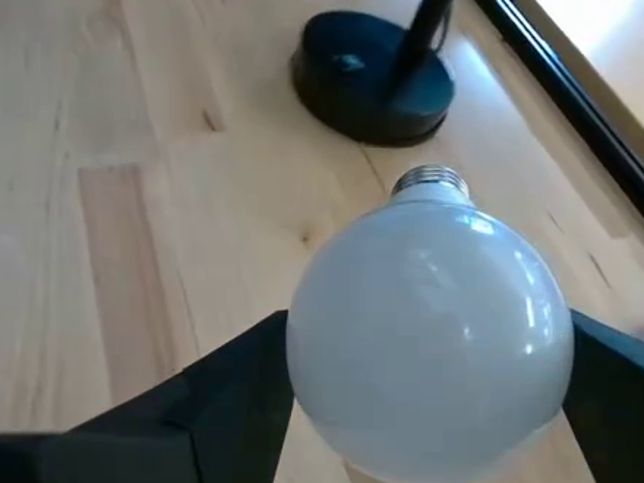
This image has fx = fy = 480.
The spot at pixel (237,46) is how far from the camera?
The spot at pixel (237,46) sits about 373 mm away.

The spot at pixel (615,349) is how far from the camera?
The spot at pixel (615,349) sits about 75 mm away.

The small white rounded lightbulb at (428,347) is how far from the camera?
The small white rounded lightbulb at (428,347) sits about 81 mm away.

